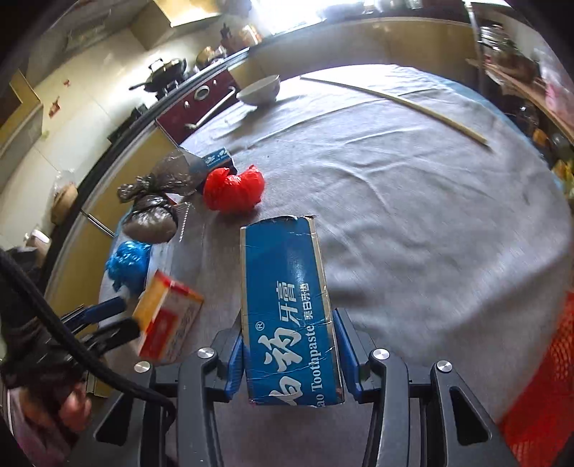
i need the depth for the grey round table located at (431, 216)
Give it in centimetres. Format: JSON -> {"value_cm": 15.5}
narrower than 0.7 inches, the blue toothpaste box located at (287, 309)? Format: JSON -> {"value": false}
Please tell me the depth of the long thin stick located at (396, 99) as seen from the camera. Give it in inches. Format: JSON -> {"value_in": 10.2}
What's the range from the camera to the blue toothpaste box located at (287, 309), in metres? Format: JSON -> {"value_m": 0.096}
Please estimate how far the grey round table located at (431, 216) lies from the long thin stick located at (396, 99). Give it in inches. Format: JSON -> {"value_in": 9.7}
